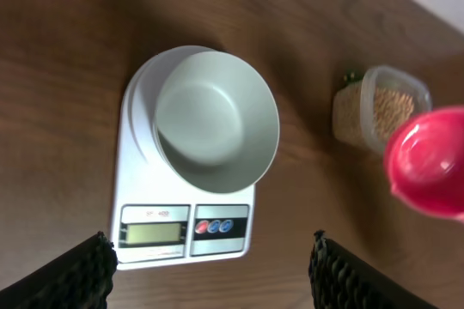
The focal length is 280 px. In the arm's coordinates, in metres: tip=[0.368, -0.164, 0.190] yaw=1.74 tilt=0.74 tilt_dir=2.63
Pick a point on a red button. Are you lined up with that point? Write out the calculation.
Red button: at (200, 228)
Going straight down, the gripper lands at: (114, 208)
Gap right in the picture ≈ 0.087 m
Gap up in the picture ≈ -0.024 m
Picture right, in the arm's axes = (cos(yaw), sin(yaw)) = (cos(1.74), sin(1.74)) = (-0.168, 0.986)
Picture up, in the arm's axes = (-sin(yaw), cos(yaw)) = (-0.986, -0.168)
Move = gap right × picture right + gap up × picture up = 0.087 × (-0.168, 0.986) + (-0.024) × (-0.986, -0.168) = (0.009, 0.090) m
New position = tip + move = (0.368, -0.164) + (0.009, 0.090) = (0.377, -0.074) m
Length of the move = √(0.009² + 0.090²) = 0.090 m
Lined up (within 0.02 m)? 0.090 ≥ 0.02, so no
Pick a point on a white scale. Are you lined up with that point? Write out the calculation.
White scale: at (181, 224)
Going straight down, the gripper lands at: (114, 208)
Gap right in the picture ≈ 0.066 m
Gap up in the picture ≈ -0.018 m
Picture right, in the arm's axes = (cos(yaw), sin(yaw)) = (cos(1.74), sin(1.74)) = (-0.168, 0.986)
Picture up, in the arm's axes = (-sin(yaw), cos(yaw)) = (-0.986, -0.168)
Move = gap right × picture right + gap up × picture up = 0.066 × (-0.168, 0.986) + (-0.018) × (-0.986, -0.168) = (0.007, 0.068) m
New position = tip + move = (0.368, -0.164) + (0.007, 0.068) = (0.375, -0.096) m
Length of the move = √(0.007² + 0.068²) = 0.068 m
Lined up (within 0.02 m)? 0.068 ≥ 0.02, so no
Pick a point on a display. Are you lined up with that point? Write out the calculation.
Display: at (143, 233)
Going straight down, the gripper lands at: (114, 208)
Gap right in the picture ≈ 0.027 m
Gap up in the picture ≈ -0.024 m
Picture right, in the arm's axes = (cos(yaw), sin(yaw)) = (cos(1.74), sin(1.74)) = (-0.168, 0.986)
Picture up, in the arm's axes = (-sin(yaw), cos(yaw)) = (-0.986, -0.168)
Move = gap right × picture right + gap up × picture up = 0.027 × (-0.168, 0.986) + (-0.024) × (-0.986, -0.168) = (0.019, 0.031) m
New position = tip + move = (0.368, -0.164) + (0.019, 0.031) = (0.387, -0.133) m
Length of the move = √(0.019² + 0.031²) = 0.036 m
Lined up (within 0.02 m)? 0.036 ≥ 0.02, so no
